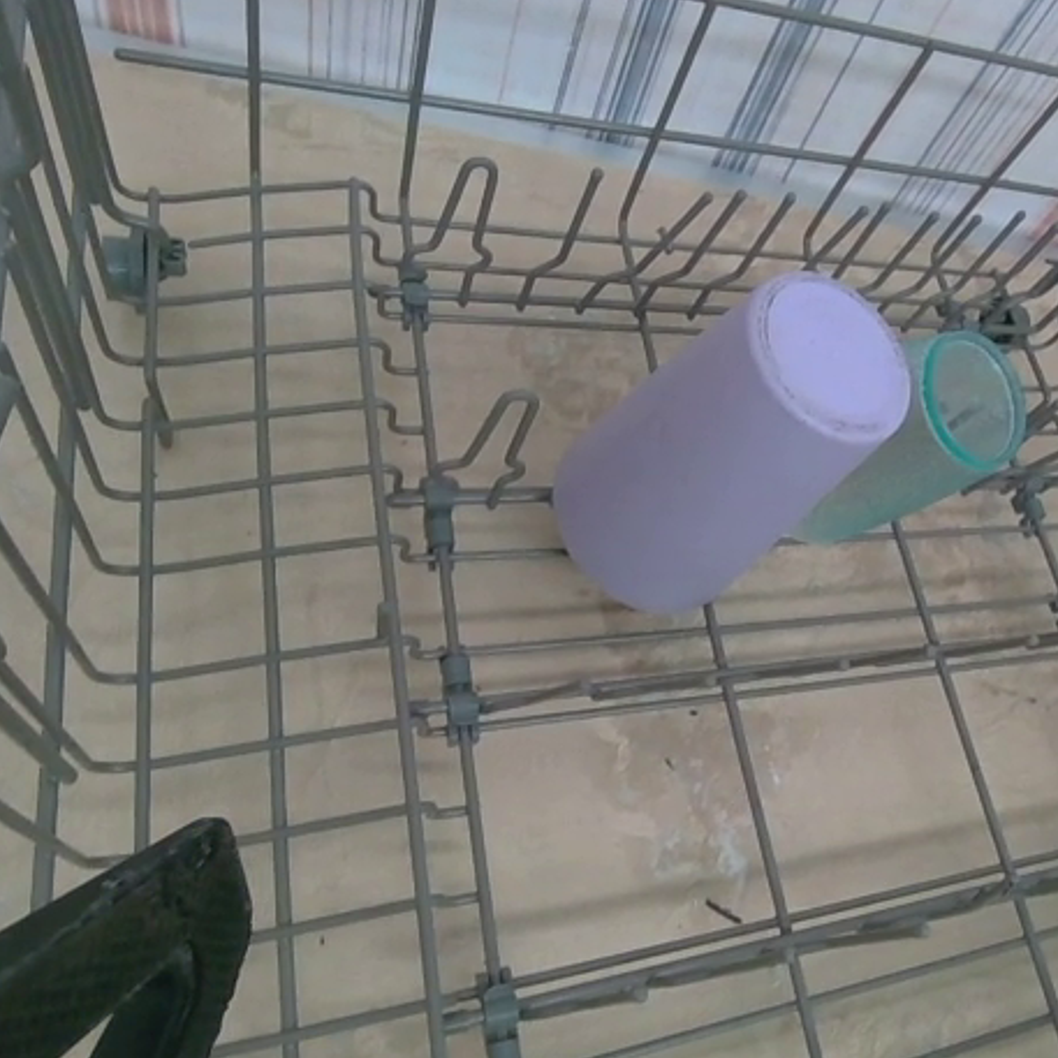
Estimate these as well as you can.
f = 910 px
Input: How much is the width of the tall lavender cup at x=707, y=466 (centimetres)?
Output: 6.9 cm
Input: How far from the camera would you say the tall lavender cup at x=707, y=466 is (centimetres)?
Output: 28.8 cm
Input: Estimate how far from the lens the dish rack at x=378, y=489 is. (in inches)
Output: 13.0 in
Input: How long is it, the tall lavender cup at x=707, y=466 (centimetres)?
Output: 14.2 cm
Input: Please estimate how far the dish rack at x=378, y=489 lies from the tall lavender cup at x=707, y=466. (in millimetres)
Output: 125 mm
